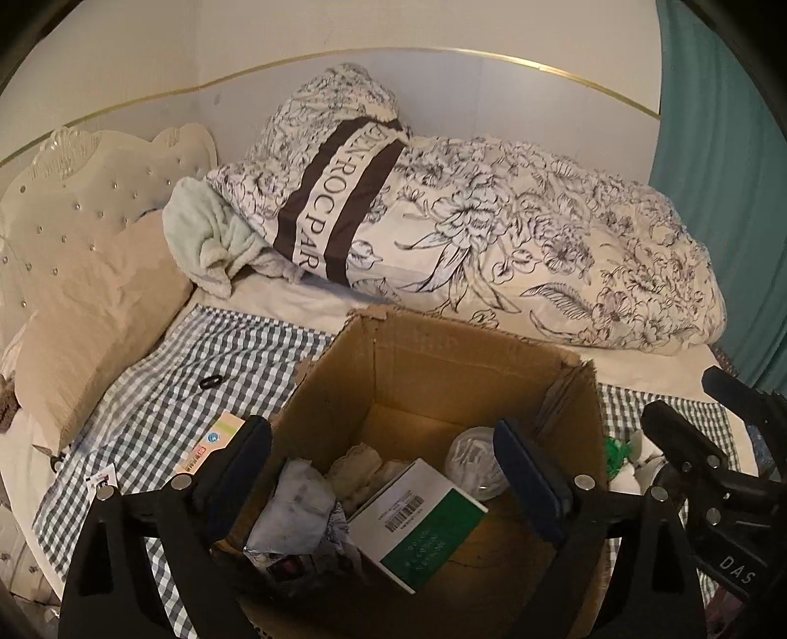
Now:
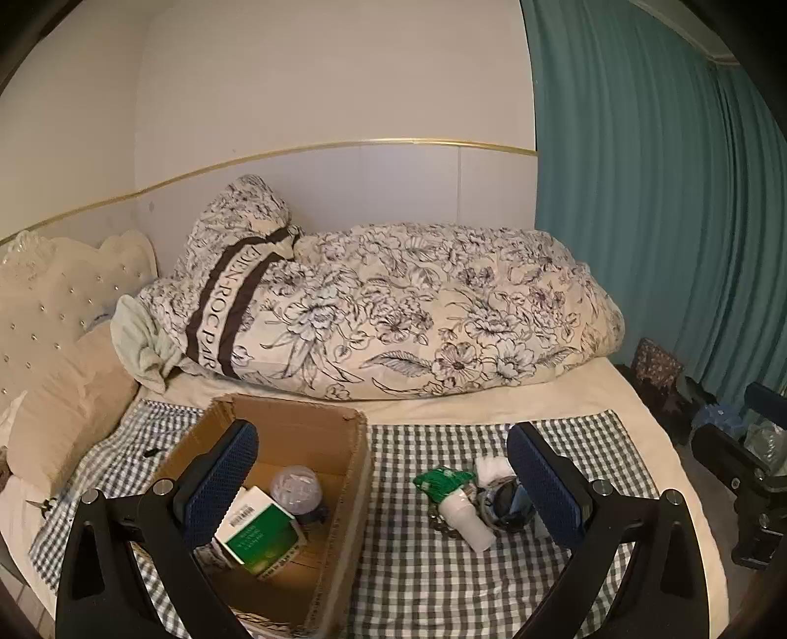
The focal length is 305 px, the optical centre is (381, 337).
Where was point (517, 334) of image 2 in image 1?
[663, 298]
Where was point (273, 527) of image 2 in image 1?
[460, 528]
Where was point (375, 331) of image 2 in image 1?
[542, 254]
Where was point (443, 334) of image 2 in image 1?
[604, 276]
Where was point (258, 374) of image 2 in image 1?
[382, 283]
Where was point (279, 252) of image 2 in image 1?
[404, 141]
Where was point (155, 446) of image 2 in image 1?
[217, 372]
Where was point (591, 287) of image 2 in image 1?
[710, 271]
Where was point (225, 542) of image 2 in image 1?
[378, 558]
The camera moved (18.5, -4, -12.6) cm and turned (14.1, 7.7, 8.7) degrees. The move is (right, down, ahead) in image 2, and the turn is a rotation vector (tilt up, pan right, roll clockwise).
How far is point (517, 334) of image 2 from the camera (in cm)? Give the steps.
Match in image 1: (663, 298)
Lens distortion: too large to triangulate
Depth by eye ≈ 59.7 cm
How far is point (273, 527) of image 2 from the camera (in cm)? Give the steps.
Match in image 1: (460, 528)
Lens distortion: too large to triangulate
Depth by eye ≈ 28.6 cm
